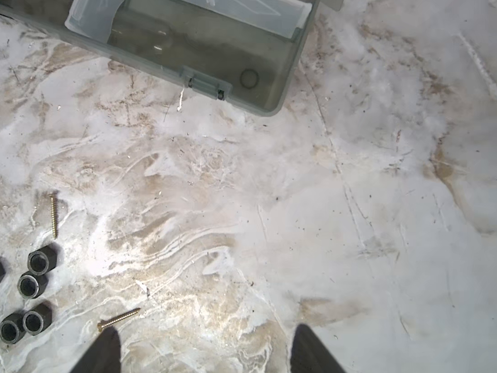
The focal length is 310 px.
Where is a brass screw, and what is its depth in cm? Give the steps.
Pixel: (123, 316)
Opposite edges: (97, 327), (138, 307)
Span in the image = √((138 − 97)² + (327 − 307)²) = 46 px
Actual span ≈ 4.0 cm
Depth = focal length × actual span ÷ span in the image = 310 × 4.0 ÷ 46 = 27.0 cm
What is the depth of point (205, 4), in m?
0.243
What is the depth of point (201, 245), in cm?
26.1
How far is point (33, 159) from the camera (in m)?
0.276
